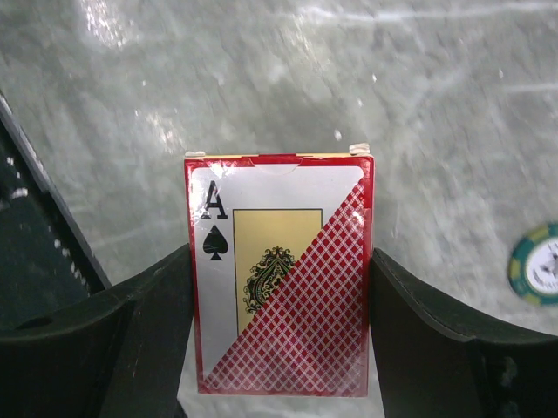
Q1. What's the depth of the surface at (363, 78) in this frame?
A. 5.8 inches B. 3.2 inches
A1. A.

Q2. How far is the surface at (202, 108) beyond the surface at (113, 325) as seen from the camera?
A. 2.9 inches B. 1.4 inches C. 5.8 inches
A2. A.

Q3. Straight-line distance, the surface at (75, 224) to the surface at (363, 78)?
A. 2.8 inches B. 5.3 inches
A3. B.

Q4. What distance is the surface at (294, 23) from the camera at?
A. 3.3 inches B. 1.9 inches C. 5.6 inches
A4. C.

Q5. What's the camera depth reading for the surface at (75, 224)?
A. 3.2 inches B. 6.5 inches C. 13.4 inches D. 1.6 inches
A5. B.

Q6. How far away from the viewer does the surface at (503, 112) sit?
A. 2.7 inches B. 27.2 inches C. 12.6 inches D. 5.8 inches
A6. D.

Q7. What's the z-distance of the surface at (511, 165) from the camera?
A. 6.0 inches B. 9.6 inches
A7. A.

